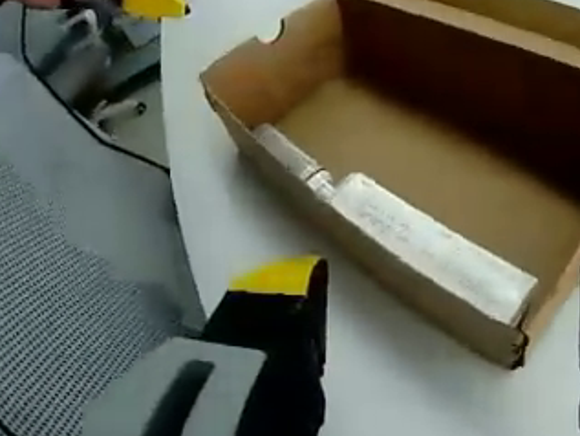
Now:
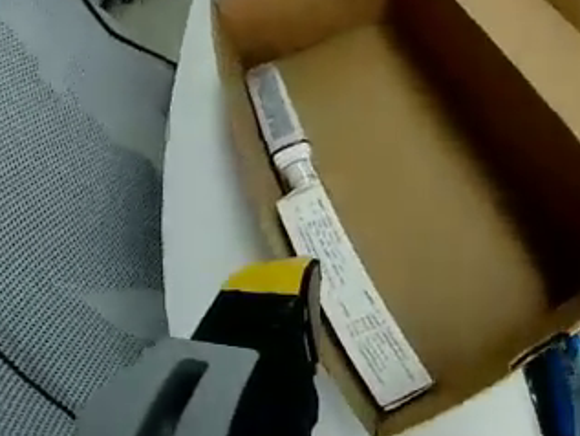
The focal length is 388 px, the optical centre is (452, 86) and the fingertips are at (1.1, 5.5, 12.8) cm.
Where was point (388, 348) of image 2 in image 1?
[486, 269]
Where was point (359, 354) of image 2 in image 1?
[460, 285]
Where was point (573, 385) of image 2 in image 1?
out of view
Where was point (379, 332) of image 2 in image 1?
[469, 258]
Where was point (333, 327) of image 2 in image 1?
[425, 274]
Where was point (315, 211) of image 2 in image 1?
[365, 190]
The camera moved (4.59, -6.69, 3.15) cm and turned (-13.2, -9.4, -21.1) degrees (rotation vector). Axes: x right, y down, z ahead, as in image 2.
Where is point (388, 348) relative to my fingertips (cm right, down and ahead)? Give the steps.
Match in image 1: (486, 269)
Lens distortion: too large to triangulate
Depth ≈ 14.2 cm
Right of the camera ≈ -2.8 cm
Down from the camera ≈ 11.6 cm
Offset = (right, down, depth) − fingertips = (-2.8, 11.6, 14.2) − (1.1, 5.5, 12.8) = (-3.9, 6.1, 1.4) cm
Between the fingers? no
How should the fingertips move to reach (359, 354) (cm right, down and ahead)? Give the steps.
Match in image 1: (460, 285)
Lens distortion: too large to triangulate
Depth ≈ 13.8 cm
Right of the camera ≈ -4.1 cm
Down from the camera ≈ 11.8 cm
Offset = (right, down, depth) − fingertips = (-4.1, 11.8, 13.8) − (1.1, 5.5, 12.8) = (-5.2, 6.3, 1.0) cm
Between the fingers? no
